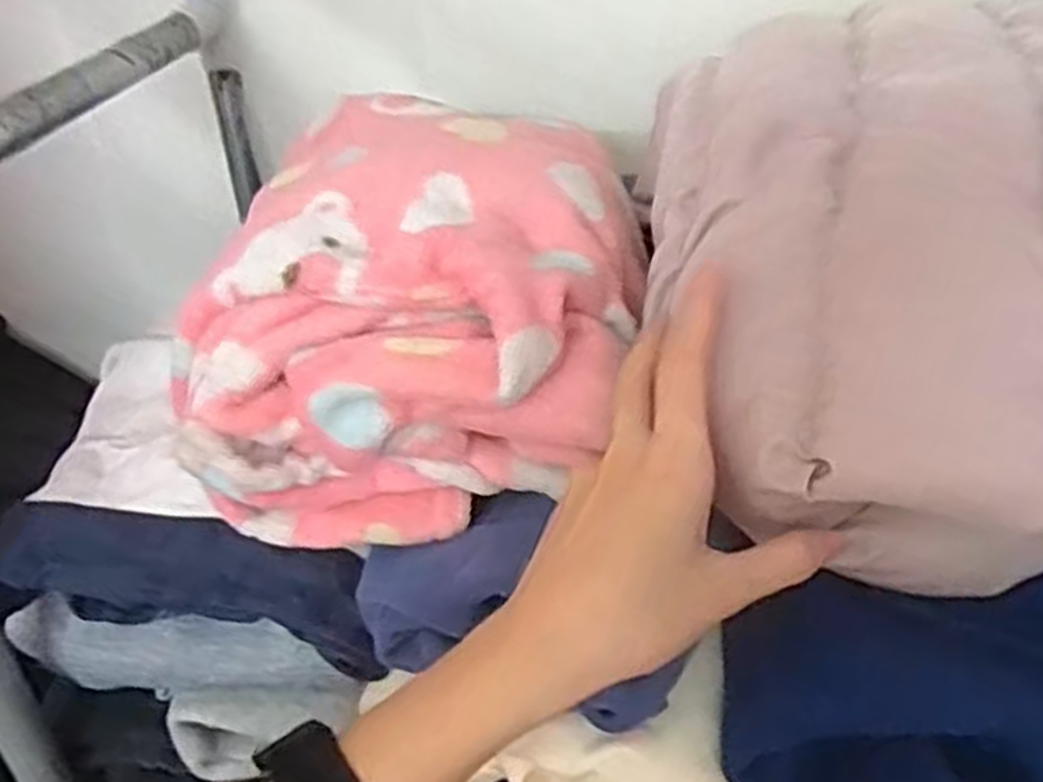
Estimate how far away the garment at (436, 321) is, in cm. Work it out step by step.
Opposite edges: (179, 318), (639, 318)
Real span ≈ 21.3 cm
Span in pixels = 639 - 179 = 460 px
Focal length ≈ 980 px
Distance from the camera = focal length * real span / span in pixels = 980 * 21.3 / 460 = 45.4 cm
